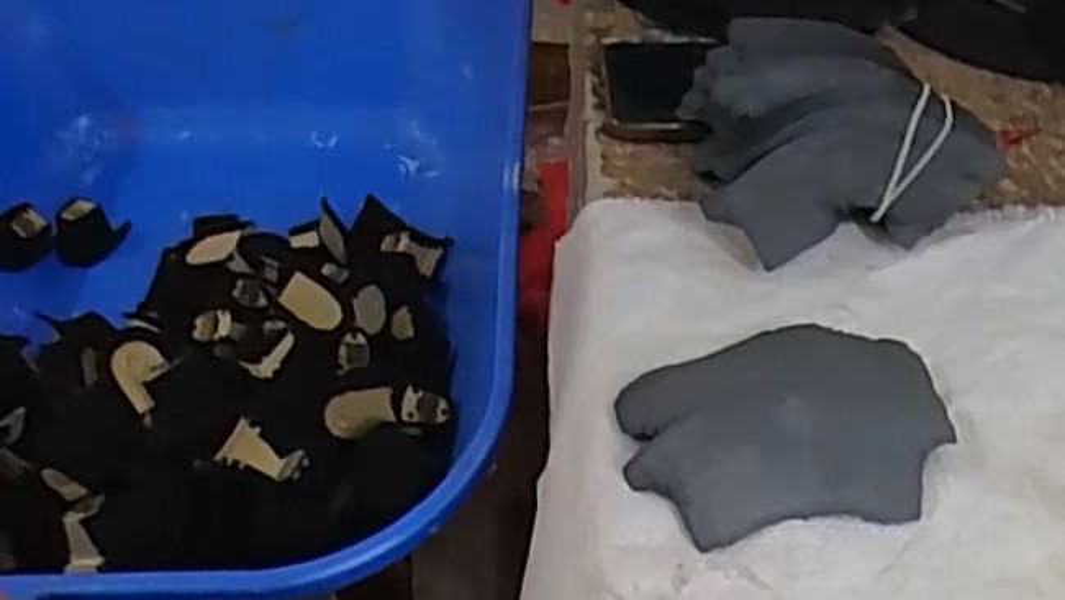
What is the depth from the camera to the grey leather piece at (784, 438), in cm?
39.2
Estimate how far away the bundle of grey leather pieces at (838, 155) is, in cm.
47.4
